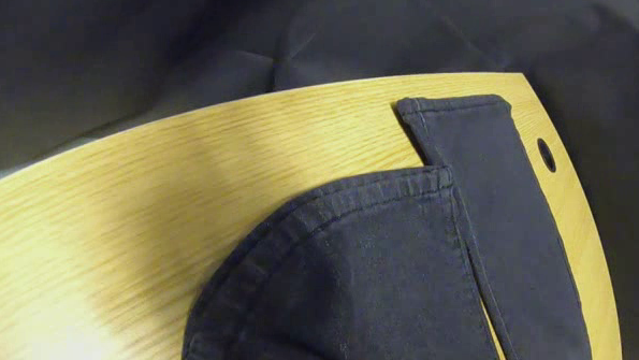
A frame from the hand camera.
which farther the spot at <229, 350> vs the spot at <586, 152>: the spot at <586, 152>
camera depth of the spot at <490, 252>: 24.5 cm
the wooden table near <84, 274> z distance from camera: 10.1 cm
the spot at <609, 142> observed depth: 48.0 cm
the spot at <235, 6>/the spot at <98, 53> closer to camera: the spot at <98, 53>
